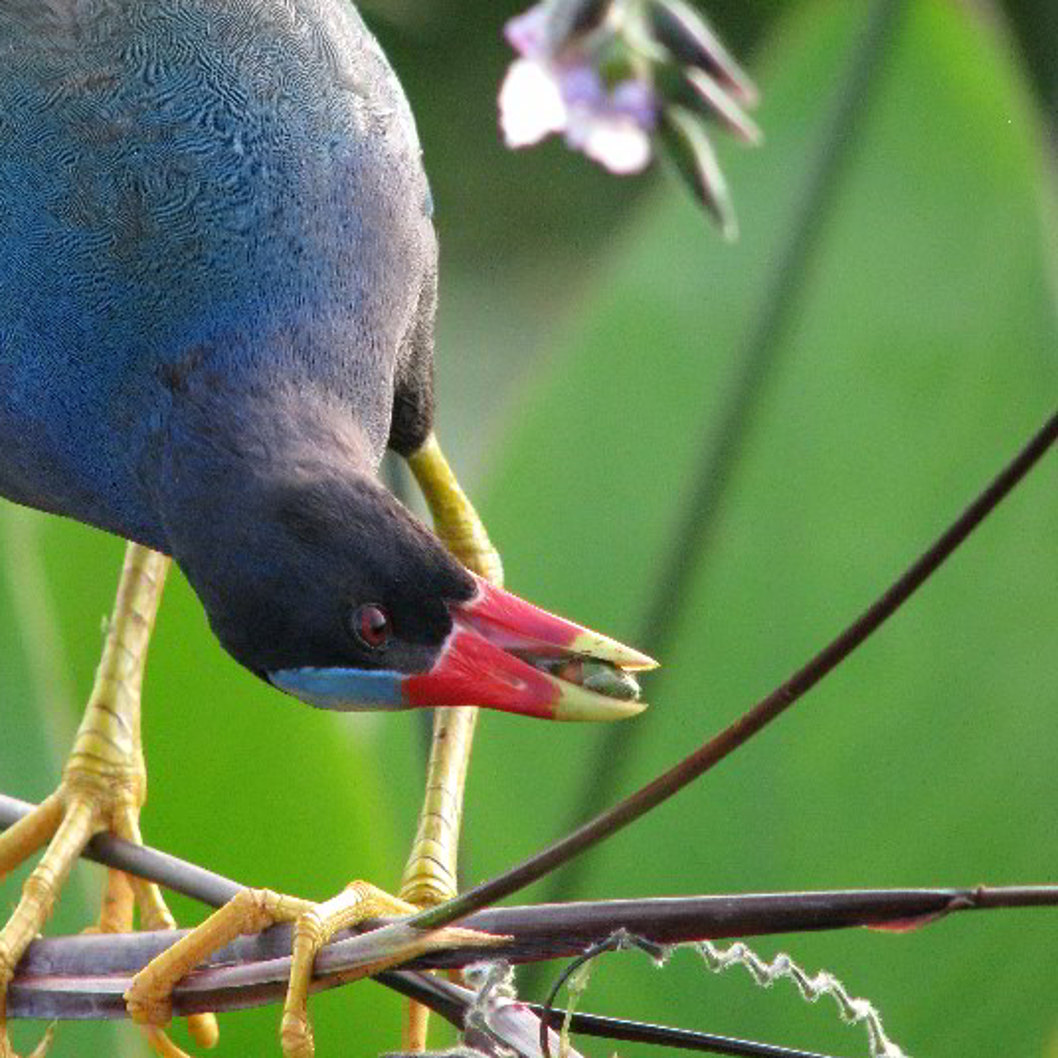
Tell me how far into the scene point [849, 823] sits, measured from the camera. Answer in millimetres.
571 millimetres
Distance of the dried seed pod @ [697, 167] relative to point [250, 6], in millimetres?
64 millimetres
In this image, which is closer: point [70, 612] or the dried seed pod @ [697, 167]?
the dried seed pod @ [697, 167]
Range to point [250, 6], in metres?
0.413 metres
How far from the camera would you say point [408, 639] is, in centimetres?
37.0 centimetres
